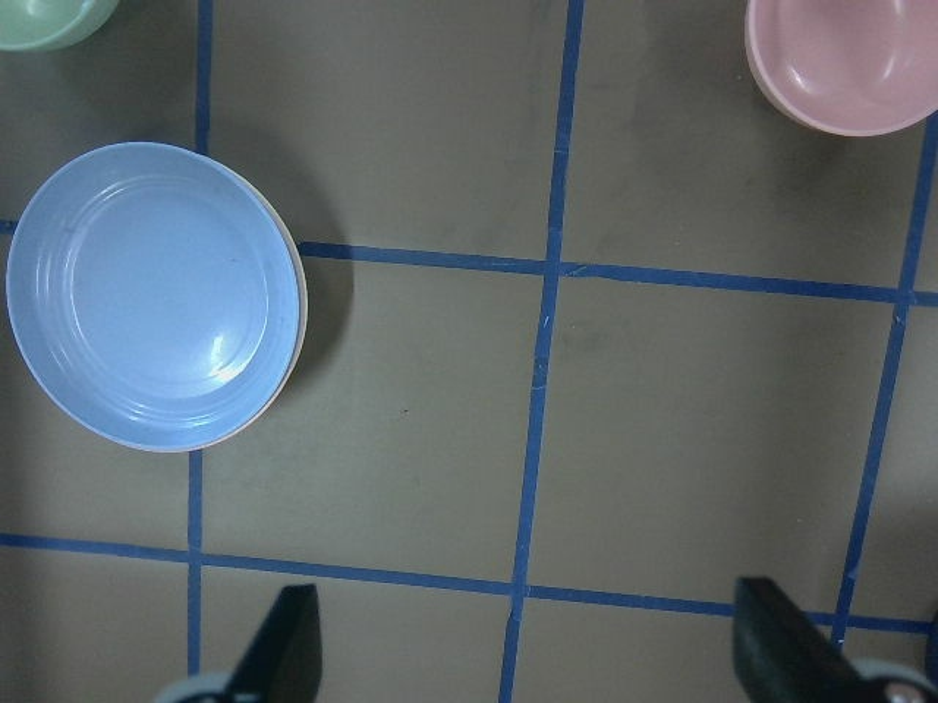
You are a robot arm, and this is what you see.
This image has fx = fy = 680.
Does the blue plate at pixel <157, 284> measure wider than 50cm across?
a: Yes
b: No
b
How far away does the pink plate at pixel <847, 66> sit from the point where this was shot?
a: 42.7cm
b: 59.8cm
a
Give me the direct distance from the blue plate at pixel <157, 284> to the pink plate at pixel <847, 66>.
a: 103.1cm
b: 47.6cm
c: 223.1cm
b
